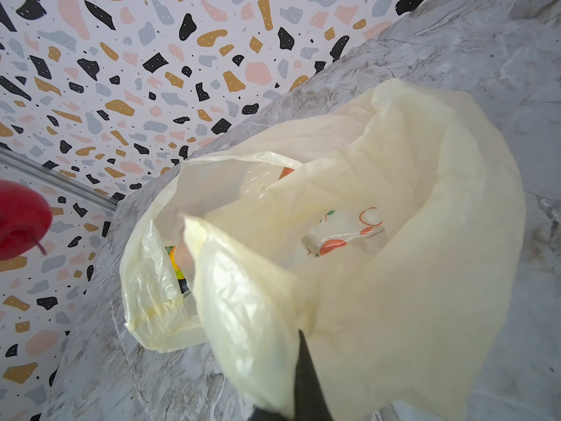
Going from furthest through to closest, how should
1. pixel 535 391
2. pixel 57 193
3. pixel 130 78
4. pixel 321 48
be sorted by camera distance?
pixel 57 193 > pixel 130 78 > pixel 321 48 > pixel 535 391

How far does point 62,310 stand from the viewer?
2.288 feet

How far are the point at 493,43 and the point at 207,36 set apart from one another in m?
0.494

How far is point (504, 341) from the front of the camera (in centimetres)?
19.6

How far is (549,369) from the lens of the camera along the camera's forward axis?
17.6 centimetres

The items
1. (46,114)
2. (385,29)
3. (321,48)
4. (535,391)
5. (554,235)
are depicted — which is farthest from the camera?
(46,114)

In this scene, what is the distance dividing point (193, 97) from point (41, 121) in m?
0.389

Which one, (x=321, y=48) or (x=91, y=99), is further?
(x=91, y=99)

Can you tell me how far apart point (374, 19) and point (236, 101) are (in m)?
0.346

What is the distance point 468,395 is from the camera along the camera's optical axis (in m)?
0.195

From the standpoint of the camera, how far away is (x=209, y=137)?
68.0cm

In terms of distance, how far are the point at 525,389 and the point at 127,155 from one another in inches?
35.01

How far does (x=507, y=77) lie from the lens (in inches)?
11.22

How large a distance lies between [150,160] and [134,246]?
0.610 metres

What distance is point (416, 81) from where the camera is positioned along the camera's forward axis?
0.360 m

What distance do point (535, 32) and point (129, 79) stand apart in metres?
0.721

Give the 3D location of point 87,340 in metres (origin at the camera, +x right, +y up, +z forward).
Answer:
(-0.457, -0.288, 0.581)

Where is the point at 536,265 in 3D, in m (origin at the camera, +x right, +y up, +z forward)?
(0.233, -0.047, 0.203)

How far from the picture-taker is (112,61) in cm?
51.7

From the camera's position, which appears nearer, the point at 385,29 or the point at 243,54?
the point at 385,29

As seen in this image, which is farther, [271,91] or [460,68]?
[271,91]

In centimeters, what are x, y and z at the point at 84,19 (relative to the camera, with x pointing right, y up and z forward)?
(-36.9, 33.7, 45.9)

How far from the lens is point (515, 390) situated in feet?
0.596
